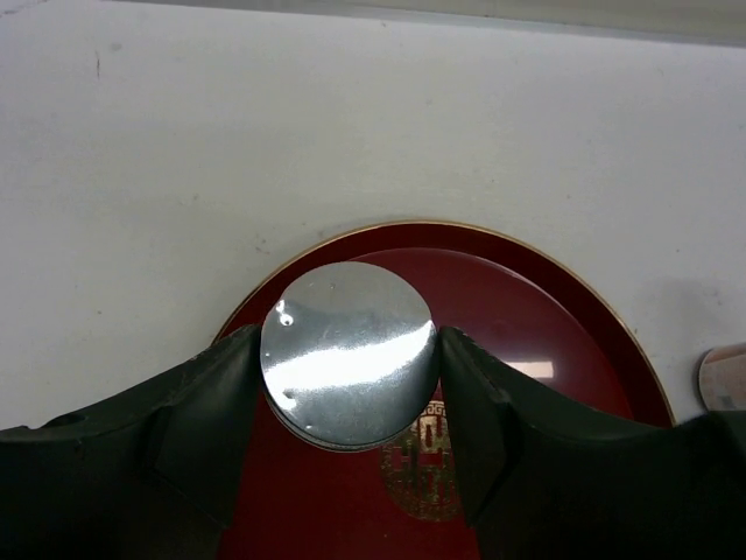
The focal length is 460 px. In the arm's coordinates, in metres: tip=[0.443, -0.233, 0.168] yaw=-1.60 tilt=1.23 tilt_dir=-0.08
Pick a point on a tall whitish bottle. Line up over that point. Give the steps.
Tall whitish bottle: at (347, 349)
Where the gripper would land: (349, 337)
Gap right in the image ≈ -0.002 m
Gap up in the image ≈ -0.007 m
Image right, in the arm's axes = (cos(yaw), sin(yaw)) = (cos(-1.60), sin(-1.60)) = (-0.029, -1.000)
Image up, in the arm's axes = (-sin(yaw), cos(yaw)) = (1.000, -0.029)
Move = gap right · image right + gap up · image up = -0.002 · (-0.029, -1.000) + (-0.007) · (1.000, -0.029) = (-0.007, 0.002) m
Target = tip + move = (0.443, -0.233) + (-0.007, 0.002) = (0.436, -0.231) m
Length of the move = √((-0.007)² + 0.002²) = 0.007 m
Lined up before the move (within 0.02 m)? 0.007 < 0.02, so yes
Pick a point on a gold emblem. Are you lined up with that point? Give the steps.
Gold emblem: at (420, 473)
Where the gripper would land: (349, 337)
Gap right in the image ≈ 0.059 m
Gap up in the image ≈ -0.048 m
Image right, in the arm's axes = (cos(yaw), sin(yaw)) = (cos(-1.60), sin(-1.60)) = (-0.029, -1.000)
Image up, in the arm's axes = (-sin(yaw), cos(yaw)) = (1.000, -0.029)
Move = gap right · image right + gap up · image up = 0.059 · (-0.029, -1.000) + (-0.048) · (1.000, -0.029) = (-0.050, -0.058) m
Target = tip + move = (0.443, -0.233) + (-0.050, -0.058) = (0.393, -0.291) m
Length of the move = √((-0.050)² + (-0.058)²) = 0.077 m
Lined up (within 0.02 m)? 0.077 ≥ 0.02, so no
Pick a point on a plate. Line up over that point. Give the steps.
Plate: at (548, 338)
Where the gripper would land: (349, 337)
Gap right in the image ≈ 0.152 m
Gap up in the image ≈ 0.037 m
Image right, in the arm's axes = (cos(yaw), sin(yaw)) = (cos(-1.60), sin(-1.60)) = (-0.029, -1.000)
Image up, in the arm's axes = (-sin(yaw), cos(yaw)) = (1.000, -0.029)
Move = gap right · image right + gap up · image up = 0.152 · (-0.029, -1.000) + 0.037 · (1.000, -0.029) = (0.033, -0.153) m
Target = tip + move = (0.443, -0.233) + (0.033, -0.153) = (0.476, -0.386) m
Length of the move = √(0.033² + (-0.153)²) = 0.157 m
Lined up before the move (within 0.02 m)? 0.157 ≥ 0.02, so no
